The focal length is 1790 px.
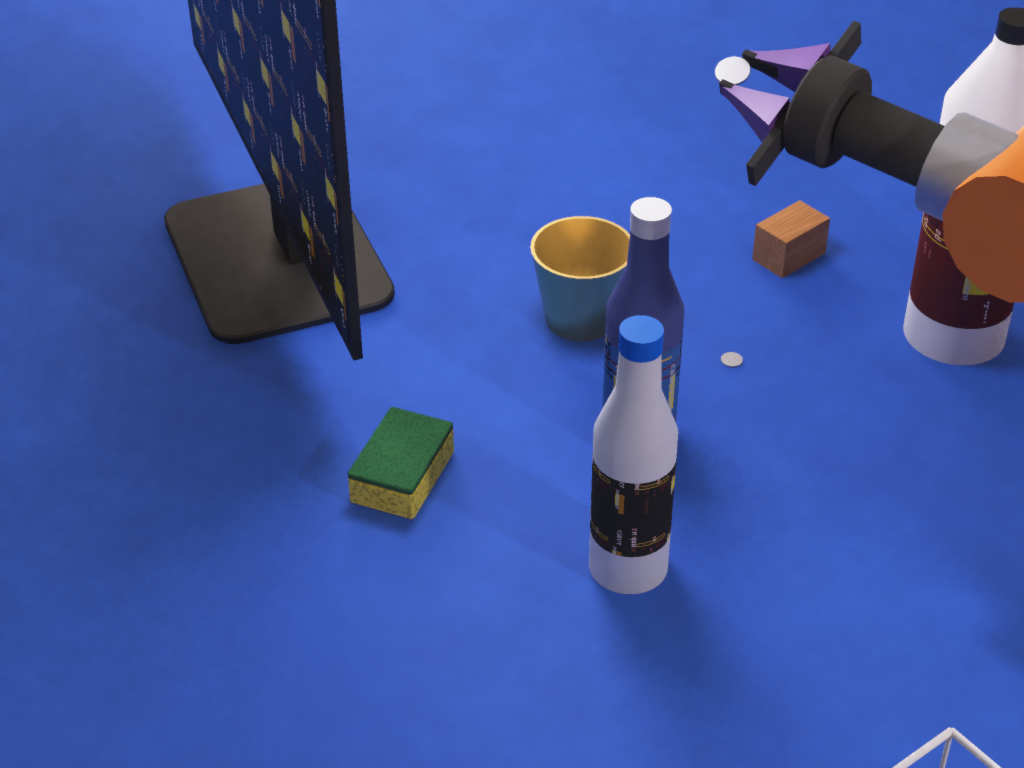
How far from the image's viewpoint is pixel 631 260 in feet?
4.38

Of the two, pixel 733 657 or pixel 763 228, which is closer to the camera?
pixel 733 657

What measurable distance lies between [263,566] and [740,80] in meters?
0.51

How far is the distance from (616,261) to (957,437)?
32.8 centimetres

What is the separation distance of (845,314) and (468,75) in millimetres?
531

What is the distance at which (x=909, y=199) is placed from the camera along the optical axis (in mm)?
1720

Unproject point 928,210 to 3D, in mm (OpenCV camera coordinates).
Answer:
(262, -109, 1126)

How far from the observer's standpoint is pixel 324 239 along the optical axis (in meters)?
1.40

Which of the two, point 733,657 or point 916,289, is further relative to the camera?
point 916,289

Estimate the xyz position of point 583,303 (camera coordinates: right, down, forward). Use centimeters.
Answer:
(6.1, -6.8, 152.2)

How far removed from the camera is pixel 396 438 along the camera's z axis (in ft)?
4.65

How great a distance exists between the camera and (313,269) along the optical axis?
1.47m

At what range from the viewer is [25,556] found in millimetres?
1368

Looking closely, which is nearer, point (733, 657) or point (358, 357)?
point (733, 657)

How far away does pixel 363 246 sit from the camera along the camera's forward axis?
5.413 ft

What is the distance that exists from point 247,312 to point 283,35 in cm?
30.5

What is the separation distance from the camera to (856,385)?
4.970 ft
